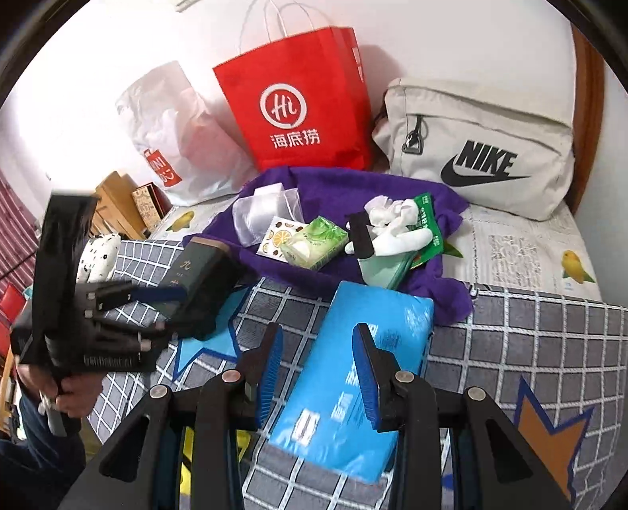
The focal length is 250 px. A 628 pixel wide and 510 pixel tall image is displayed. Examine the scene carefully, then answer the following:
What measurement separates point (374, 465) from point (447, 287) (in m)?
0.18

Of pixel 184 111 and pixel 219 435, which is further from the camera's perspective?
pixel 184 111

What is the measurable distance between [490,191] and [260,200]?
1.168 feet

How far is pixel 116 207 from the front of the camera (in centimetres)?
75.1

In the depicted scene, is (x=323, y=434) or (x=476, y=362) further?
(x=476, y=362)

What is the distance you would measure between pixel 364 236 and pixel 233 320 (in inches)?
7.52

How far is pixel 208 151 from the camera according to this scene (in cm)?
42.3

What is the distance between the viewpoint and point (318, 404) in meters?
0.15

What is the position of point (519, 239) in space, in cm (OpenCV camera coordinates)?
(29.0, -2.7, 25.6)

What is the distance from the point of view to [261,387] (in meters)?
0.07

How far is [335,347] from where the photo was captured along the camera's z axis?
7.16 inches

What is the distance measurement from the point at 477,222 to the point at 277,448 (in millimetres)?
374

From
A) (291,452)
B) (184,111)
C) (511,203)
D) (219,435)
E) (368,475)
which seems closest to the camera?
(219,435)

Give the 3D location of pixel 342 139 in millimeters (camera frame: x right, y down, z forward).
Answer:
(46, -190, 369)

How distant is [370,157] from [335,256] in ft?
0.72

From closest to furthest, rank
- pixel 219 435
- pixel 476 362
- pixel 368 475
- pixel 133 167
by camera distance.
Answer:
pixel 219 435
pixel 368 475
pixel 476 362
pixel 133 167

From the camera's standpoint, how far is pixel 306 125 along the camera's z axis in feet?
1.21

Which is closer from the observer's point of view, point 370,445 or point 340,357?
point 370,445

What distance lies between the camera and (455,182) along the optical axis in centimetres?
30.3

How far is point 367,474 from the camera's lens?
112mm

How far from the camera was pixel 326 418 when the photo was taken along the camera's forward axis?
5.67 inches

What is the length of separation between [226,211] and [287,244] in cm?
16.0

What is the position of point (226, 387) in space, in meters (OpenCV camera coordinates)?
(-0.030, 0.044, 0.069)
